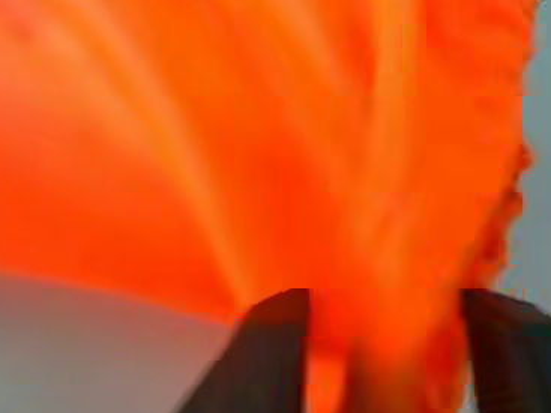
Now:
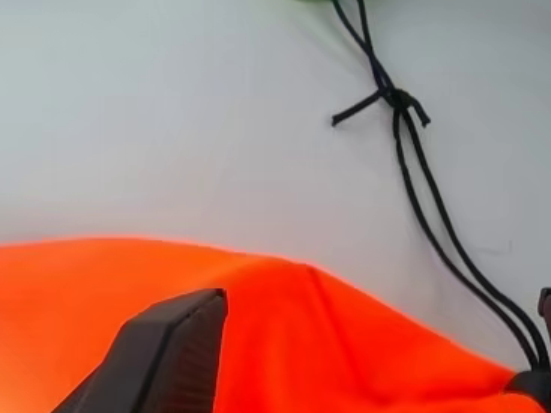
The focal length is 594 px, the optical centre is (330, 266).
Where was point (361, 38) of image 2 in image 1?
out of view
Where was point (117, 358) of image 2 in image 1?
on the gripper
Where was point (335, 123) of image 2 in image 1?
out of view
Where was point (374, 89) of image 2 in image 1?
out of view
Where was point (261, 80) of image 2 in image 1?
out of view
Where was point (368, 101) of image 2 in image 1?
out of view
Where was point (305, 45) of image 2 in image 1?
out of view
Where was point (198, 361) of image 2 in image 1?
on the gripper
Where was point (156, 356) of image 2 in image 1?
on the gripper
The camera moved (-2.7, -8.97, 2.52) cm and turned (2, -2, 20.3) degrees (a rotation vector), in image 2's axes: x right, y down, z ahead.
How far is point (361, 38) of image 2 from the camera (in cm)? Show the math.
Same point in image 1: out of view, so can't triangulate
Depth ≈ 23.7 cm
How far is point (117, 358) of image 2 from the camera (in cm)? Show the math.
Same point in image 1: it moves with the camera, so can't triangulate
Depth ≈ 7.4 cm
